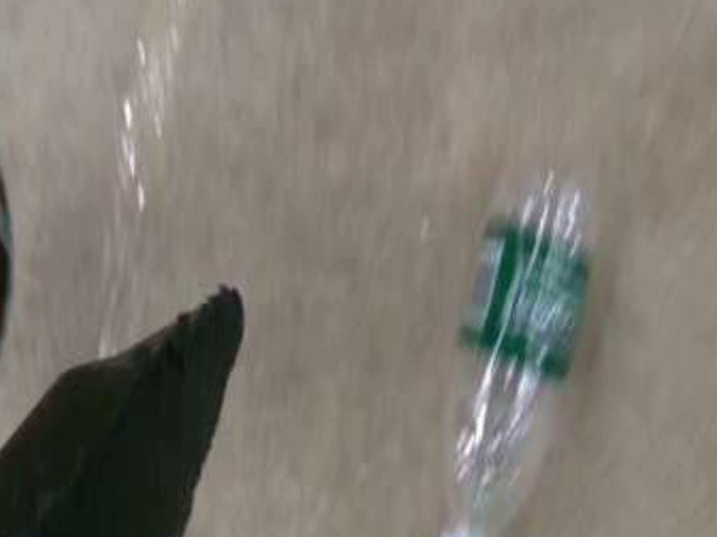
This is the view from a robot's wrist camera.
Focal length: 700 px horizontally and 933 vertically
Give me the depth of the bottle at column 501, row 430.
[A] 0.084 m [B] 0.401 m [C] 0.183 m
[B] 0.401 m
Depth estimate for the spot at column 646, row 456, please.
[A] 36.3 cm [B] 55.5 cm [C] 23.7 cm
[A] 36.3 cm
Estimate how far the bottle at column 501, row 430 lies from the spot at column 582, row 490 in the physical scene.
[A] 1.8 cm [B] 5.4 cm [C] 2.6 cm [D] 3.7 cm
[B] 5.4 cm
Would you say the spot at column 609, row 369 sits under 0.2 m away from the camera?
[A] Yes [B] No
[B] No
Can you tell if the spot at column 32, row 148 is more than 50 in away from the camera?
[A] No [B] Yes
[A] No
